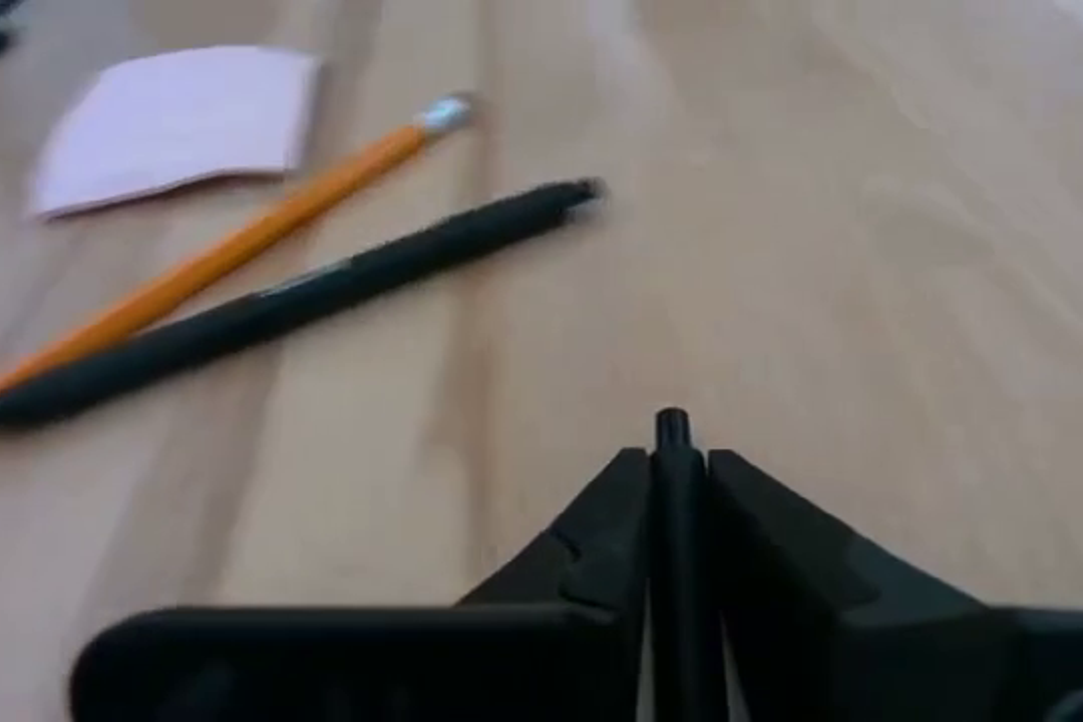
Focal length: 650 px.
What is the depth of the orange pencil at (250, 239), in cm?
16.7
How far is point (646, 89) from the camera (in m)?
0.203
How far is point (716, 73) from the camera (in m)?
0.205
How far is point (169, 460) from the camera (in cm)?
12.9
